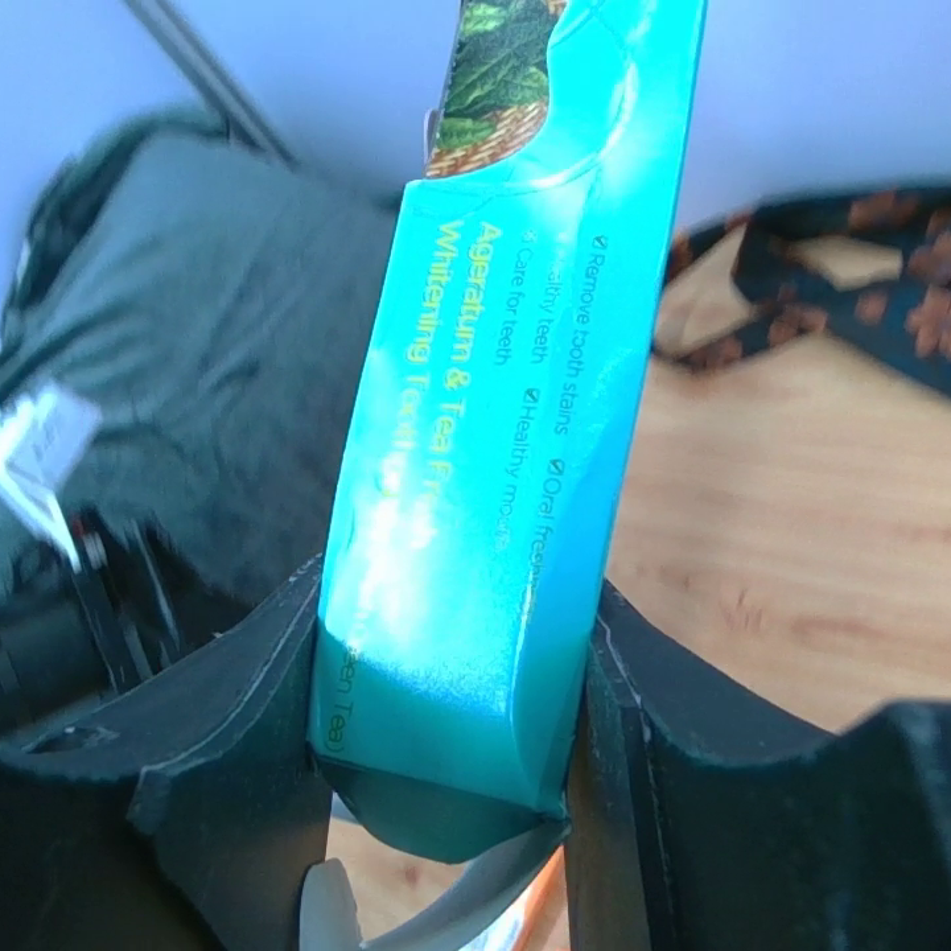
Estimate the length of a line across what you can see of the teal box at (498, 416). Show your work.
Actual size ~ 3.6 cm
Edges: (359, 391), (629, 441)
Size in pixels = sqrt((629 - 359)**2 + (441 - 391)**2) = 275 px
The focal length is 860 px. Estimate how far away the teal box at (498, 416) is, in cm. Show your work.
Distance from the camera = focal length * actual size / size in pixels = 860 * 3.6 / 275 = 11.3 cm
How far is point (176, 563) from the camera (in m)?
0.35
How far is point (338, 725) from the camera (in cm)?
10.9
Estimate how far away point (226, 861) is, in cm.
7.6
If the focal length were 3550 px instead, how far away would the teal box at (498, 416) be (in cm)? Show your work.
Distance from the camera = focal length * actual size / size in pixels = 3550 * 3.6 / 275 = 46.5 cm
